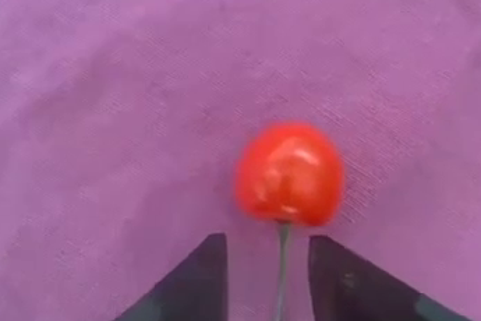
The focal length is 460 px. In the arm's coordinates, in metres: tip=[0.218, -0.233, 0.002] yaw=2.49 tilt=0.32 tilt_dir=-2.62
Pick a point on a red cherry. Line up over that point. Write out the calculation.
Red cherry: pixel (290, 175)
Where the gripper would land: (268, 251)
Gap right in the picture ~ 0.002 m
Gap up in the picture ~ 0.020 m
Picture right, in the arm's axes = (cos(yaw), sin(yaw)) = (cos(2.49), sin(2.49)) = (-0.795, 0.606)
Picture up, in the arm's axes = (-sin(yaw), cos(yaw)) = (-0.606, -0.795)
Move = gap right * picture right + gap up * picture up = 0.002 * (-0.795, 0.606) + 0.020 * (-0.606, -0.795) = (-0.014, -0.015) m
Goal = tip + move = (0.218, -0.233) + (-0.014, -0.015) = (0.204, -0.248) m
Distance to move = sqrt((-0.014)**2 + (-0.015)**2) = 0.021 m
Lined up to begin with (within 0.02 m)? 0.021 >= 0.02, so no
